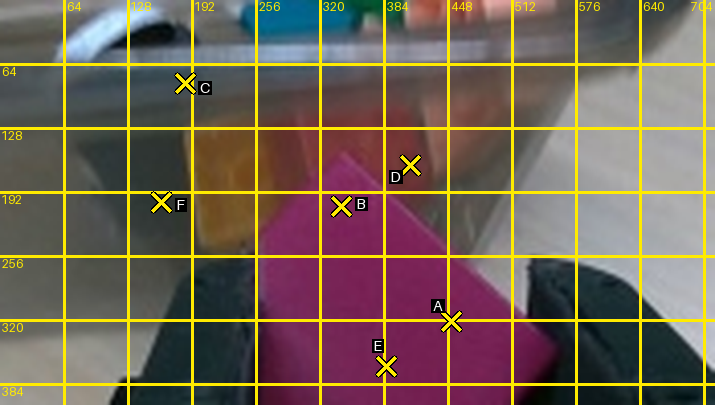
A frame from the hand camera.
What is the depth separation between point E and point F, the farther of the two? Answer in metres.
around 0.103 m
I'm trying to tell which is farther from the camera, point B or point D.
point D
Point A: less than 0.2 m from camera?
yep
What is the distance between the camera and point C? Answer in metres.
around 0.139 m
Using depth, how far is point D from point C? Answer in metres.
around 0.073 m
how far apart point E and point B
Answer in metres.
around 0.018 m
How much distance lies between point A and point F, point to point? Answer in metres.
around 0.116 m
